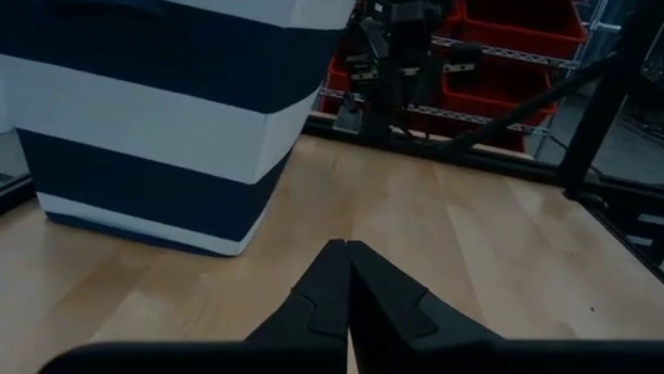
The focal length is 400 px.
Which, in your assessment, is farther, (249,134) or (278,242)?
(278,242)

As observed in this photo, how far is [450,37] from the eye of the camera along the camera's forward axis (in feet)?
6.290

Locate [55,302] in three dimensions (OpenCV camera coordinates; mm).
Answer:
(-209, 87, 288)

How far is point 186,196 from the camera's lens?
339 millimetres

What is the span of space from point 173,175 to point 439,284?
0.274m

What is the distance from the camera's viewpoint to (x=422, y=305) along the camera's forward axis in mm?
69

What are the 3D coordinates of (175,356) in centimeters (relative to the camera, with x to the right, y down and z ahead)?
(-1.4, 1.5, 3.4)

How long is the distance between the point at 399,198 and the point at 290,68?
32.2cm

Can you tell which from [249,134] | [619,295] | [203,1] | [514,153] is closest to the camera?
[203,1]

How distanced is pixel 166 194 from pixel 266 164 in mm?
92

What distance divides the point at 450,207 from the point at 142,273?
41.4cm

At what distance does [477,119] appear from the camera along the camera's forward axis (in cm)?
203.5

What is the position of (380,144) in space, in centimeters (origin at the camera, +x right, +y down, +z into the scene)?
(9.0, -8.0, 75.7)

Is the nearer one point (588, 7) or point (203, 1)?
point (203, 1)

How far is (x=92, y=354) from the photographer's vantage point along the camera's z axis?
1.34 inches

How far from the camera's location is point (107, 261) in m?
0.339

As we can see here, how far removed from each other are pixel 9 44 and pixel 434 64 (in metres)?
0.467

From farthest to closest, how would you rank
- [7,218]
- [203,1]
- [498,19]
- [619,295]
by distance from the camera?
[498,19], [619,295], [7,218], [203,1]

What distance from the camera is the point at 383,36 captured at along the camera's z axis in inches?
22.74

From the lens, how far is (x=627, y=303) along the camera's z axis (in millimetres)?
438

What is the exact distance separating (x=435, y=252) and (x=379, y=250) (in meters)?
0.068

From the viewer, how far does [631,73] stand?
0.651 metres

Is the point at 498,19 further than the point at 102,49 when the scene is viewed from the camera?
Yes
